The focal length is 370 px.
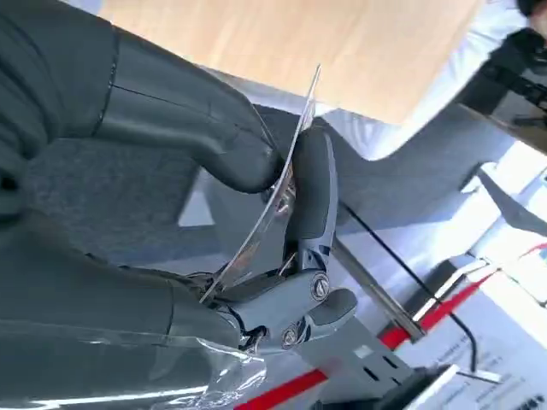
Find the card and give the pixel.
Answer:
(273, 202)

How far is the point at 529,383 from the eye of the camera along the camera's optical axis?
4.22m

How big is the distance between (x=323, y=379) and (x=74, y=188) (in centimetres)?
92.1

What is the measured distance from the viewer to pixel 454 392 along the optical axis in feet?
15.69

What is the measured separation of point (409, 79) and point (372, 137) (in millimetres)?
465

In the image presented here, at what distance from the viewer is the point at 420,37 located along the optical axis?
0.45 metres

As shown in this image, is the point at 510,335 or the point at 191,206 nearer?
the point at 191,206

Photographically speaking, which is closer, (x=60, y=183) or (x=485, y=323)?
(x=60, y=183)

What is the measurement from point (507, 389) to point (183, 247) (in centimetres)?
470.3

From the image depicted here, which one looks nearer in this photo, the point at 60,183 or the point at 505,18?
the point at 505,18

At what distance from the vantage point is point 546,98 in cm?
157.9

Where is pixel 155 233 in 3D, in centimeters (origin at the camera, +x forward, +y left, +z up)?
(147.6, 46.9, -11.4)

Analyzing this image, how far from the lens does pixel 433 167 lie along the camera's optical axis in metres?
2.70

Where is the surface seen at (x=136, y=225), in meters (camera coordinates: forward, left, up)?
(1.389, 0.511, -0.079)

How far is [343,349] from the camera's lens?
1.03m

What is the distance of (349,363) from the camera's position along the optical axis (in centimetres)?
100.7

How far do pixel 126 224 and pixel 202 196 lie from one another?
292 millimetres

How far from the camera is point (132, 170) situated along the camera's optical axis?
1.21 meters
